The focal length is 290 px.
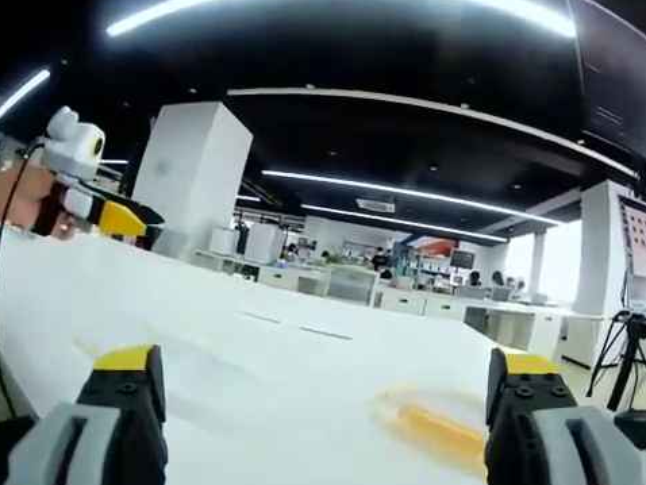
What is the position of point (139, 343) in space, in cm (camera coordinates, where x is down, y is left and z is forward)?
(14.1, 24.8, 31.2)

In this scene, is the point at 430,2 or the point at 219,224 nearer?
the point at 430,2

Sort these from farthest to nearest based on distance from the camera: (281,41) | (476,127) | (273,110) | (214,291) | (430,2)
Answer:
(273,110) → (476,127) → (281,41) → (430,2) → (214,291)

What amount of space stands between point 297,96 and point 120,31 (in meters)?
2.295

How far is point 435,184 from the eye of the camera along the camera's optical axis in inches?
186.18

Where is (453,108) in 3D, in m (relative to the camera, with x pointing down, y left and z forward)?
(-1.372, -1.352, 2.494)

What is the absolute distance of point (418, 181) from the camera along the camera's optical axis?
476.7 cm

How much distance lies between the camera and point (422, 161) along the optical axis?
4064mm

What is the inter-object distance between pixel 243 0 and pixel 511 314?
4084 millimetres

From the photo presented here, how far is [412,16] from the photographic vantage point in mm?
1649

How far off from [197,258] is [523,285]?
633.3 centimetres

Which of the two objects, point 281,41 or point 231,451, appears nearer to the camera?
point 231,451

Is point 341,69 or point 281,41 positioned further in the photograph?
point 341,69

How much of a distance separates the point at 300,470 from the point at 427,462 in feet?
0.366

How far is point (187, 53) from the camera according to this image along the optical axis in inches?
92.04

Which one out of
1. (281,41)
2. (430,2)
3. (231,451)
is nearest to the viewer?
(231,451)

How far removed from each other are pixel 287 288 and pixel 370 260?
3.260 metres

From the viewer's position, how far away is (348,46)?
2.160 metres

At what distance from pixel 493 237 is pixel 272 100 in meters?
5.102

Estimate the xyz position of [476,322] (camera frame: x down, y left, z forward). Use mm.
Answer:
(1034, -1941, 3157)

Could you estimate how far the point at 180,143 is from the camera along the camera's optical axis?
120.73 inches

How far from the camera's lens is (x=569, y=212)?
440.4 centimetres

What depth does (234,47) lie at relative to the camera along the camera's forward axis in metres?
2.288
